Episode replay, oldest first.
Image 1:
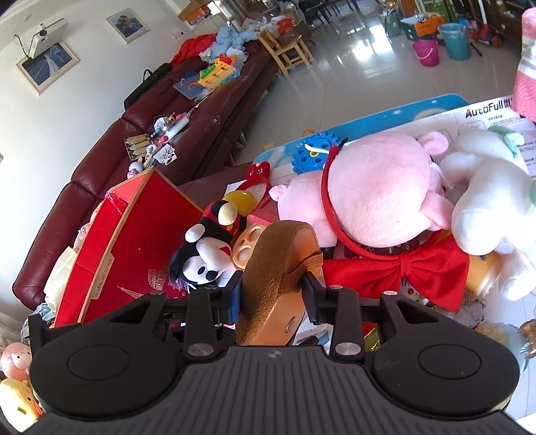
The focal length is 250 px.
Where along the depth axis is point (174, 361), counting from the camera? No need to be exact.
about 5 cm
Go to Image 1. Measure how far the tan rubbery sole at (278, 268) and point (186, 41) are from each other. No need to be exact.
about 326 cm
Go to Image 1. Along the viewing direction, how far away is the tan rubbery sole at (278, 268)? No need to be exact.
about 12 cm
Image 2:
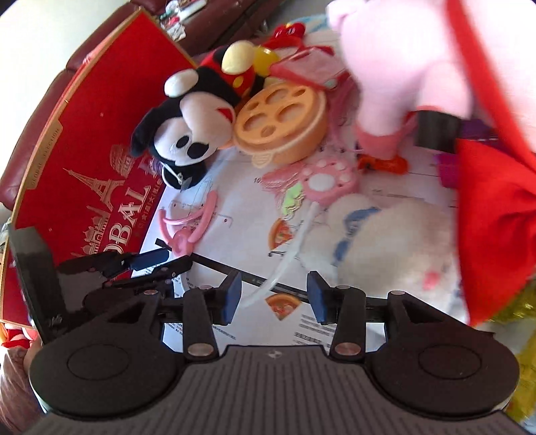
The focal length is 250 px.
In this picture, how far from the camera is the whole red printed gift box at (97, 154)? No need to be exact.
about 27 cm
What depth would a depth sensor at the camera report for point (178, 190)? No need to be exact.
about 34 cm
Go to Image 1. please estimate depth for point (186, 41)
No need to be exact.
about 233 cm
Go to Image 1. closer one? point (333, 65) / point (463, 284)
point (463, 284)
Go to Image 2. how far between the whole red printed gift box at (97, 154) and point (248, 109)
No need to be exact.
about 21 cm
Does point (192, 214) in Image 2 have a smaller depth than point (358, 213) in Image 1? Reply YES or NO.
NO
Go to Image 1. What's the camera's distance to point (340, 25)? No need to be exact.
about 296 cm
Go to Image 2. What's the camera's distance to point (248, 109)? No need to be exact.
about 27 cm
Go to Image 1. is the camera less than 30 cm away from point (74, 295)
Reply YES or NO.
NO
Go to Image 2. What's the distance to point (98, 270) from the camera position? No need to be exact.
about 21 cm
